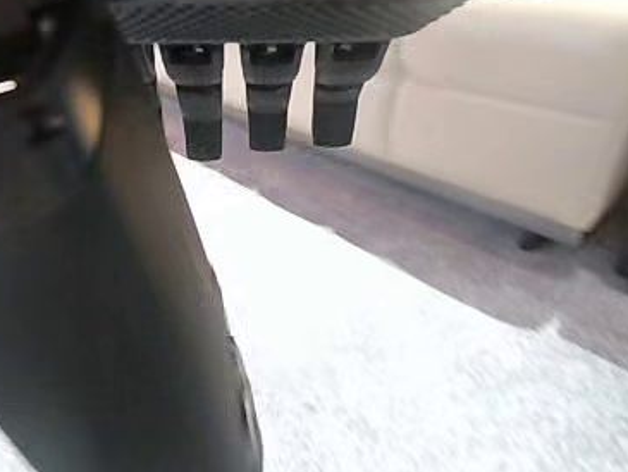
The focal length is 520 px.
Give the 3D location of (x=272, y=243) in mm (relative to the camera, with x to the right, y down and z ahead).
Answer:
(-68, 12, 869)

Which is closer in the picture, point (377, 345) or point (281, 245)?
point (377, 345)

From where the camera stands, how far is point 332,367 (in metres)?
0.66

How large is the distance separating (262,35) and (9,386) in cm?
6.2

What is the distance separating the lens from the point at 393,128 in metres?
0.84

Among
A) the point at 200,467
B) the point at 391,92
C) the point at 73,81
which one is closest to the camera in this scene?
the point at 73,81

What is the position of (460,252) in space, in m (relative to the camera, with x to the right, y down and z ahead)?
(0.216, 0.021, 0.841)

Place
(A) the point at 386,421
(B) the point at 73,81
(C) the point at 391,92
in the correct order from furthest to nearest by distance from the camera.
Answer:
(C) the point at 391,92 > (A) the point at 386,421 > (B) the point at 73,81

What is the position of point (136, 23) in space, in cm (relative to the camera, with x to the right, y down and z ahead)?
(-2.5, -3.0, 6.9)

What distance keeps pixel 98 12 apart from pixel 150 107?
15mm

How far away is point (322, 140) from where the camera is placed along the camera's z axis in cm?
14.5

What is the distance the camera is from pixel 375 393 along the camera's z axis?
2.060 feet

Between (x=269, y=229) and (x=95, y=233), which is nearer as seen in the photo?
(x=95, y=233)

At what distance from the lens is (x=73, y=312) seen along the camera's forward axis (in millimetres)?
64

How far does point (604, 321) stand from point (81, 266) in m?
0.77

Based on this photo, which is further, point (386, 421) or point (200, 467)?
point (386, 421)

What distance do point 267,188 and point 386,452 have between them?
0.56m

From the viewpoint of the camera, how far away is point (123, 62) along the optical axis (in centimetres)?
6.1

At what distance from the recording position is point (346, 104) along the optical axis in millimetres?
135

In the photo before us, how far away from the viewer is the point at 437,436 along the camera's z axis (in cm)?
58.6

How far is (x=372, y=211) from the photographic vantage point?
36.89 inches

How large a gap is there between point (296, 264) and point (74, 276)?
2.497 ft

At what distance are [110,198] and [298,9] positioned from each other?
0.117 feet
